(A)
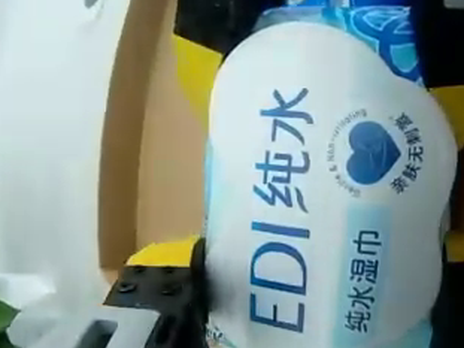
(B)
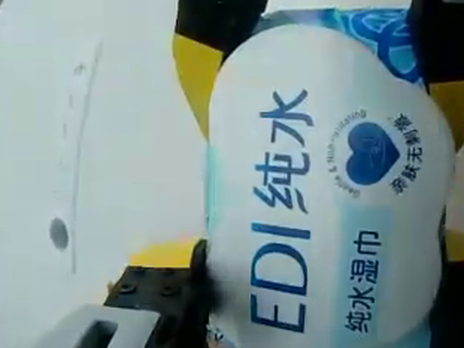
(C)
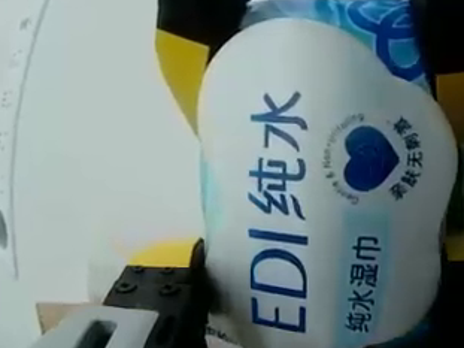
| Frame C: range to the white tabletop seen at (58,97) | 23 centimeters. |
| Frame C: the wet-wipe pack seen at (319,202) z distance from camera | 8 centimeters. |
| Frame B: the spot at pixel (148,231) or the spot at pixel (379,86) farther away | The spot at pixel (148,231). |
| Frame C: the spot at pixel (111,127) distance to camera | 20 centimeters. |
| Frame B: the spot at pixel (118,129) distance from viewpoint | 33 centimeters. |
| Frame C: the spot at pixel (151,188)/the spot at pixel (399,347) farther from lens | The spot at pixel (151,188). |
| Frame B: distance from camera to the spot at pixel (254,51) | 9 centimeters. |
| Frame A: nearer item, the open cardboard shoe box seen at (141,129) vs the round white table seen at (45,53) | The open cardboard shoe box. |
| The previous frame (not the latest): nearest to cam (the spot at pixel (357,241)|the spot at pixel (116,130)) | The spot at pixel (357,241). |
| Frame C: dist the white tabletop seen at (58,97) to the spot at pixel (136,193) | 11 centimeters. |
